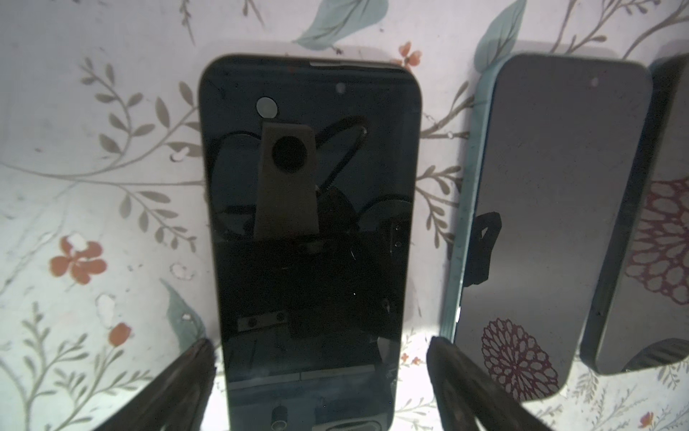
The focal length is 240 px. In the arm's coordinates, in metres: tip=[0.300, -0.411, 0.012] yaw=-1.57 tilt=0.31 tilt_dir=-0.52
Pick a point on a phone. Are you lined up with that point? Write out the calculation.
Phone: at (309, 128)
Where the gripper would land: (320, 346)
Error right in the image: about -0.004 m
Error up in the image: about 0.079 m
Image right, in the arm's axes = (cos(yaw), sin(yaw)) = (cos(-1.57), sin(-1.57)) = (0.001, -1.000)
Image up, in the arm's axes = (-sin(yaw), cos(yaw)) = (1.000, 0.001)
Move = error right * image right + error up * image up = -0.004 * (0.001, -1.000) + 0.079 * (1.000, 0.001) = (0.079, 0.004) m
Target = tip + move = (0.300, -0.411) + (0.079, 0.004) = (0.379, -0.407) m
Distance to move = sqrt(0.079^2 + 0.004^2) = 0.079 m
Lined up (within 0.02 m)? 0.079 >= 0.02, so no
